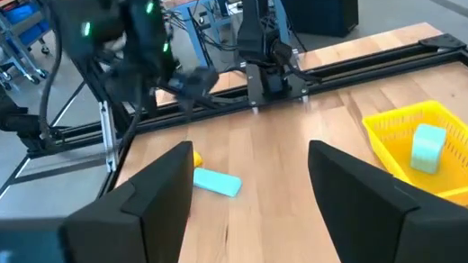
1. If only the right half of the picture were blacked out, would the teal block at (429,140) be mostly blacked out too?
yes
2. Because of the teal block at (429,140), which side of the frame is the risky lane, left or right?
right
